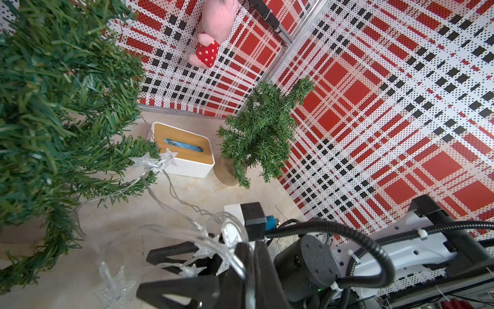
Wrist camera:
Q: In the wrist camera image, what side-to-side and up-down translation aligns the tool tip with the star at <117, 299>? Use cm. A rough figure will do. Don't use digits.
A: Left by twenty-one centimetres, then down by twenty-three centimetres.
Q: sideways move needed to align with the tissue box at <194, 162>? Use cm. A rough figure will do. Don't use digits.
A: Left by fifteen centimetres.
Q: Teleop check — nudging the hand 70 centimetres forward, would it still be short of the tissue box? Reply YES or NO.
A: NO.
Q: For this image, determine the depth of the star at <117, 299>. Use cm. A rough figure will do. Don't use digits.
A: Twenty-seven centimetres.
